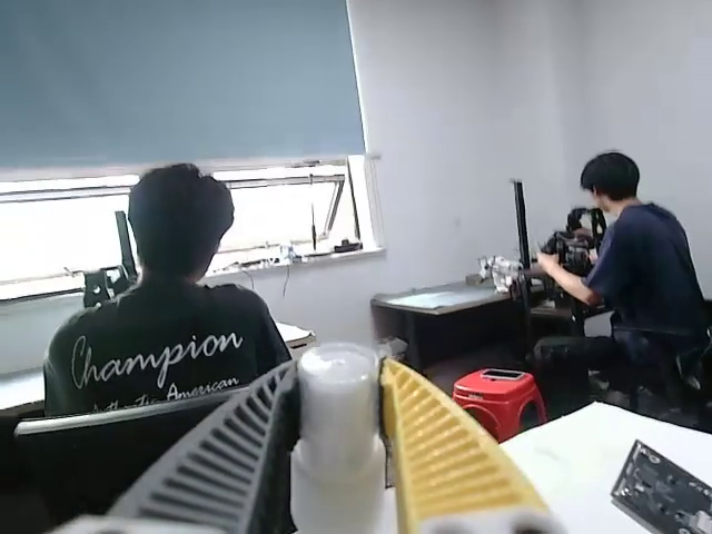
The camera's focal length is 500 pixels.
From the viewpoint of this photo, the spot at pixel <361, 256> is 8.1 ft away.
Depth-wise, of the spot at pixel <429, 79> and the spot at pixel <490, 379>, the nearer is the spot at pixel <490, 379>.
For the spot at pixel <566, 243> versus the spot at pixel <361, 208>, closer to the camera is the spot at pixel <566, 243>.
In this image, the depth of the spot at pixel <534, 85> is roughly 9.6 ft.
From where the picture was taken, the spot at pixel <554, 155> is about 9.8 ft away.
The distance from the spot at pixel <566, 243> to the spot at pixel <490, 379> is 2.1 ft.
